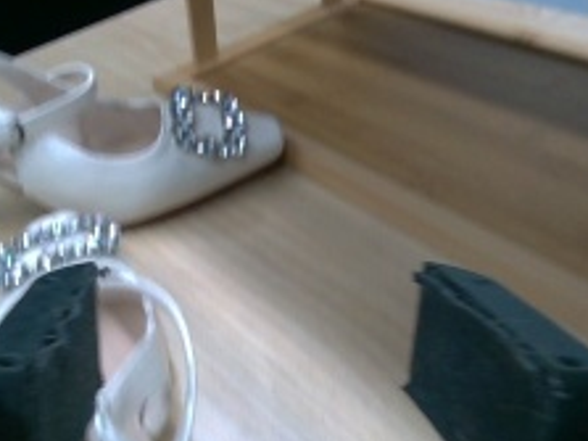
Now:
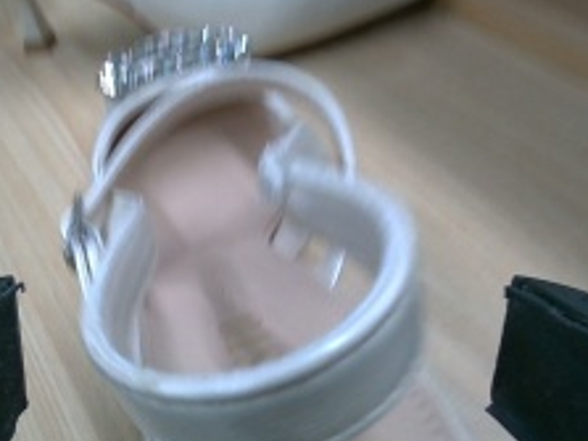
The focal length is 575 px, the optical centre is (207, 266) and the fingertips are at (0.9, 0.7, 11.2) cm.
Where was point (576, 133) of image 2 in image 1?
[397, 280]
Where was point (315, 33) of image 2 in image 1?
[183, 199]
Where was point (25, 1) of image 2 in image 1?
out of view
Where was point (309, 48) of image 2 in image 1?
[181, 211]
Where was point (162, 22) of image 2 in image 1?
[49, 200]
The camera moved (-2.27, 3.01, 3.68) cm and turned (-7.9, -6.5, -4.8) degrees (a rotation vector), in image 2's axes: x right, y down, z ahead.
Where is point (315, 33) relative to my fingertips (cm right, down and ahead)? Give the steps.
Match in image 1: (183, 199)
Lens distortion: small
Corrected for the turn = (183, 199) rotated by (7.9, 6.5, 4.8) degrees = (258, 117)
Disparity in y = 117 - 33 = 84 px
Pixels from centre = 117 - 266 = -149 px
Depth = (focal length · move down - pixels from centre · move ahead) / disparity = (575 · 3.01 - (-149) · 3.68) / 84 = (1730.75 - (-548.32)) / 84 = 2279.07 / 84 = 27.1 cm
Right of the camera = (x - centre x) · depth / focal length = (315 - 207) · 27.1 / 575 = 5.1 cm
Down from the camera = (y - centre y) · depth / focal length = (33 - 266) · 27.1 / 575 = -11.0 cm
Offset = (right, down, depth) - fingertips = (5.1, -11.0, 27.1) - (0.9, 0.7, 11.2) = (4.2, -11.7, 15.9) cm
Would the fingertips close on that exact spot? no
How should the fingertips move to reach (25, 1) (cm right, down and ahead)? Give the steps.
Match in image 1: out of view, so can't triangulate
Estimated depth ≈ 30.2 cm
Right of the camera = (x - centre x) · depth / focal length = (25 - 207) · 30.2 / 575 = -9.6 cm
Down from the camera = (y - centre y) · depth / focal length = (1 - 266) · 30.2 / 575 = -13.9 cm
Offset = (right, down, depth) - fingertips = (-9.6, -13.9, 30.2) - (0.9, 0.7, 11.2) = (-10.5, -14.6, 19.0) cm
Would the fingertips close on that exact spot? no
